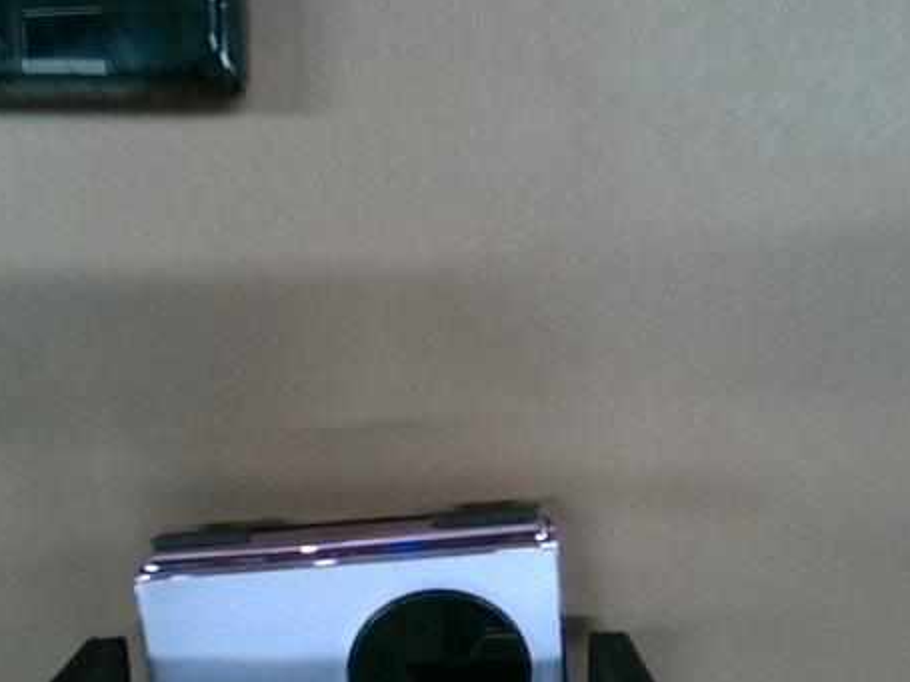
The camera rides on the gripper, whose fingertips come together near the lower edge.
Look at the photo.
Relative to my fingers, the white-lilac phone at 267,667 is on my left.
